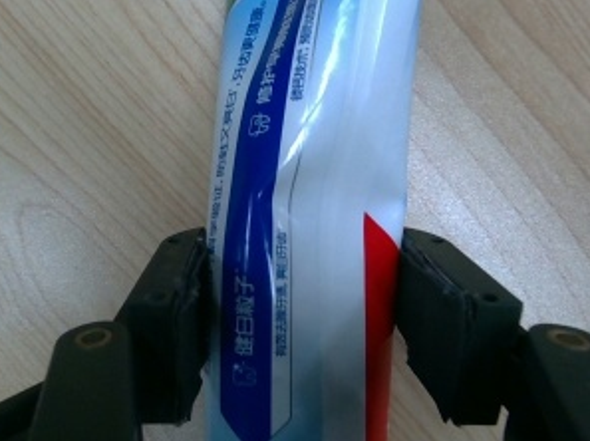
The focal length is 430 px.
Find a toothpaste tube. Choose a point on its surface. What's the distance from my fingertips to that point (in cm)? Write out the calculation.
Where the fingertips would meet: at (297, 261), depth ≈ 11.2 cm
Toothpaste tube: at (308, 179), depth ≈ 8.2 cm
Forward = object depth − fingertip depth = 8.2 − 11.2 = -3.0 cm
Right of the fingertips ≈ 0.0 cm
Down from the fingertips ≈ -1.7 cm
Distance = √(forward² + right² + down²) = √((-3.0)² + 0.0² + (-1.7)²) = 3.4 cm
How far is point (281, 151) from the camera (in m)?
0.08
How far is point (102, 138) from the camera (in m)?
0.12
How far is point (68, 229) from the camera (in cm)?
12.2
